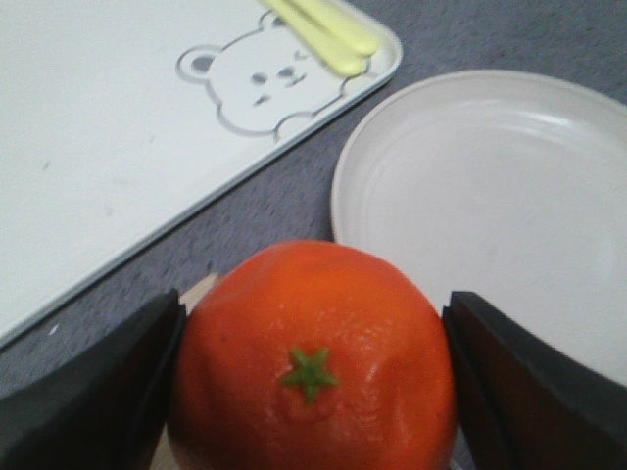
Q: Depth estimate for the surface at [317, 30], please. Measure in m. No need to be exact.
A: From where the picture was taken, the surface at [317, 30] is about 0.33 m away.
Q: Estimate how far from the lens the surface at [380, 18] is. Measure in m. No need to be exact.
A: In camera coordinates, the surface at [380, 18] has a depth of 0.36 m.
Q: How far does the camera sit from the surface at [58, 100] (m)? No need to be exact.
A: The range from the camera to the surface at [58, 100] is 0.29 m.
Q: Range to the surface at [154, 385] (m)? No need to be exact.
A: In camera coordinates, the surface at [154, 385] has a depth of 0.09 m.
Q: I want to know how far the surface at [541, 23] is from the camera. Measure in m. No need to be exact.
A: The surface at [541, 23] has a depth from the camera of 0.37 m.
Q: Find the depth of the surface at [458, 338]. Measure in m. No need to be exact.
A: The surface at [458, 338] lies at roughly 0.11 m from the camera.
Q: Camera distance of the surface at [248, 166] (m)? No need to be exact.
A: From where the picture was taken, the surface at [248, 166] is about 0.25 m away.
